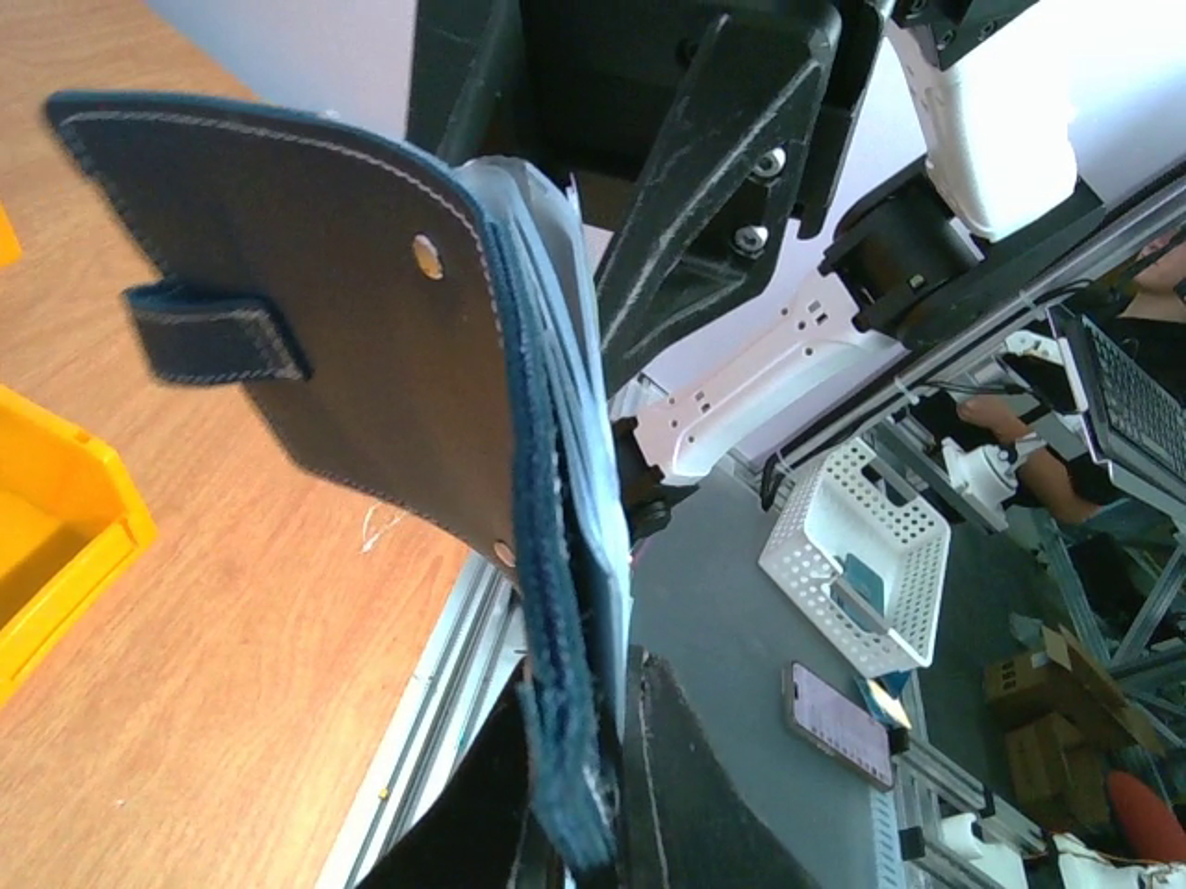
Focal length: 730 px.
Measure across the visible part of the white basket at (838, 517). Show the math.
Actual size ≈ 22.8 cm
Edge pixels: (795, 488), (935, 628)
Apparent size = √((935 - 795)² + (628 - 488)²) = 198 px
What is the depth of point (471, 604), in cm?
57.5
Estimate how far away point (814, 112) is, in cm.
14.3
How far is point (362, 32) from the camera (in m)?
0.729
